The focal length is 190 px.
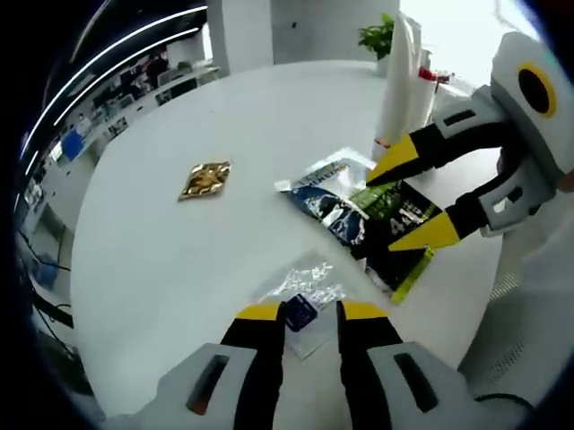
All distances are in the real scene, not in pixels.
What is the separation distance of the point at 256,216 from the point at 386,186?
0.138 metres

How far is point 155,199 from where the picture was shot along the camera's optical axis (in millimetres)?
199

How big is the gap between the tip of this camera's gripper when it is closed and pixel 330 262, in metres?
0.037

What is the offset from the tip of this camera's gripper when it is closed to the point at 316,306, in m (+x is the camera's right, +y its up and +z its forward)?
(0.011, -0.012, 0.003)

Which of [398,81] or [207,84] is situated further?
[207,84]

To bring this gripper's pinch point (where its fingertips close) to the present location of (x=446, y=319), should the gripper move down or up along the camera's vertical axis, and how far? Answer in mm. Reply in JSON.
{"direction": "down", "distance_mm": 32}

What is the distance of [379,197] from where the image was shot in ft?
0.593

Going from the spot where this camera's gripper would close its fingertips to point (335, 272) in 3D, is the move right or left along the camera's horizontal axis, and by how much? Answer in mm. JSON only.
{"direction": "right", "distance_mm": 27}

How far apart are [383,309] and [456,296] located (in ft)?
0.251

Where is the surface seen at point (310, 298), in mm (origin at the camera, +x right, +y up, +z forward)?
(4, -57, 131)

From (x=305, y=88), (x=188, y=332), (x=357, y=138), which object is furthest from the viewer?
(x=305, y=88)

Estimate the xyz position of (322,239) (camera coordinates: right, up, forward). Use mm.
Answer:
(15, -16, 160)

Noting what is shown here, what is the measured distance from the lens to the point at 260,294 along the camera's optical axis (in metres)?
0.134

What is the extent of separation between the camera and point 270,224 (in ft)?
0.561

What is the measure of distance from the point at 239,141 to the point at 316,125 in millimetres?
125

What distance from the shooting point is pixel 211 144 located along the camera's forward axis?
0.265m

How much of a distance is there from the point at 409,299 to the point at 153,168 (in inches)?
15.65

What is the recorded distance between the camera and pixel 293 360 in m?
0.105

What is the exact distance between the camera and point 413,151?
10.7 centimetres

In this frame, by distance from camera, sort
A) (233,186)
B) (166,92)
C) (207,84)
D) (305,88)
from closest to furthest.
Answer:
(233,186) → (305,88) → (207,84) → (166,92)

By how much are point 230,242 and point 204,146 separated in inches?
7.92

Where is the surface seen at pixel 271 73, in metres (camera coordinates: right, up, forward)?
(-0.149, 0.654, 0.644)

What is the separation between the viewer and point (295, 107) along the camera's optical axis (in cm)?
33.6

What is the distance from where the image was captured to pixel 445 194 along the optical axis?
0.191 metres

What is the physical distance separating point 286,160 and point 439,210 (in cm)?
18.8

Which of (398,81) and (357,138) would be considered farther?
(357,138)

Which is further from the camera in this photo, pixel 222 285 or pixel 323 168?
pixel 323 168
